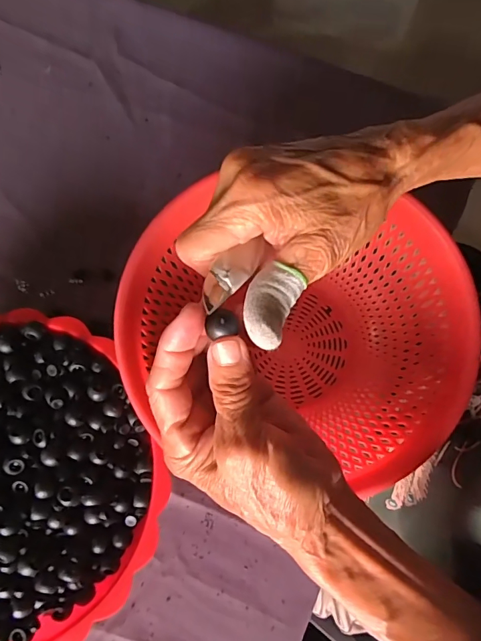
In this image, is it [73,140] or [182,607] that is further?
[73,140]

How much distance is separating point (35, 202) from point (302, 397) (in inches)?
12.83

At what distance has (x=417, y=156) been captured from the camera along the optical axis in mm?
206

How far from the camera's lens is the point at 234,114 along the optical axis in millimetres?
474

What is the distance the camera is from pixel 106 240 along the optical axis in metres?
0.426

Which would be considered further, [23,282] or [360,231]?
[23,282]

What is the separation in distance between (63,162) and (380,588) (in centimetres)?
45.9

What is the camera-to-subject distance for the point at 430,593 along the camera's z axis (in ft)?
0.712

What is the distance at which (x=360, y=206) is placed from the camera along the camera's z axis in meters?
0.196

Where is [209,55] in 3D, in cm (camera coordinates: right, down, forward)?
(-3.4, -28.4, 48.8)

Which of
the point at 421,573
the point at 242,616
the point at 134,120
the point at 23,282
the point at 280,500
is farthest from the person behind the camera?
the point at 134,120

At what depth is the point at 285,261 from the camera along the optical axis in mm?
195

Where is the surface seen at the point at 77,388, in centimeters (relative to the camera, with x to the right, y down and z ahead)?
(-12.1, 5.2, 31.7)

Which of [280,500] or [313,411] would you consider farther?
[313,411]

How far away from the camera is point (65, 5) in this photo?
0.524m

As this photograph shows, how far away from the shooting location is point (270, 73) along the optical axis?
0.475 m

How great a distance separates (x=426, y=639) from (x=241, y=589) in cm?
17.8

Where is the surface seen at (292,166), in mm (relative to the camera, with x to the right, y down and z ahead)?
(23, -65, 191)

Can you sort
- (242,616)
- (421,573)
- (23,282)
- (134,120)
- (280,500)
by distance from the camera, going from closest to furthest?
(280,500), (421,573), (242,616), (23,282), (134,120)

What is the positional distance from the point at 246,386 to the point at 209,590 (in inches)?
9.71

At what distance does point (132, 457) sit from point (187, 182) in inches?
11.15

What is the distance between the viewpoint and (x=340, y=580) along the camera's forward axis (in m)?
0.203

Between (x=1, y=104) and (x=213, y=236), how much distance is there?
432 mm
